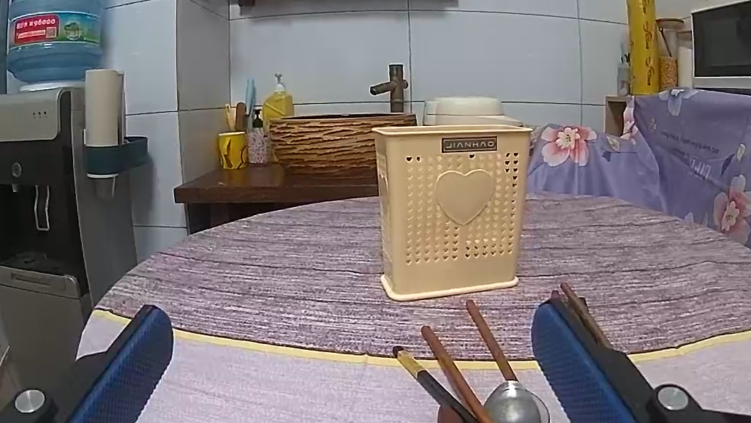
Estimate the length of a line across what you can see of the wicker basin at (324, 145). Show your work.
Actual span ≈ 14.0 cm
Edges: (343, 115), (344, 176)
Apparent span = √((344 − 343)² + (176 − 115)²) = 61 px
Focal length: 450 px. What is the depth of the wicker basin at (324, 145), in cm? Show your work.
Depth = focal length × actual span ÷ apparent span = 450 × 14.0 ÷ 61 = 103.3 cm
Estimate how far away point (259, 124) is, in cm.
137.0
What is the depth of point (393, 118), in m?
1.05
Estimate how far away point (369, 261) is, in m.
0.50
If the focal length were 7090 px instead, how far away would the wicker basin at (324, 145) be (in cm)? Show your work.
Depth = focal length × actual span ÷ apparent span = 7090 × 14.0 ÷ 61 = 1627.2 cm
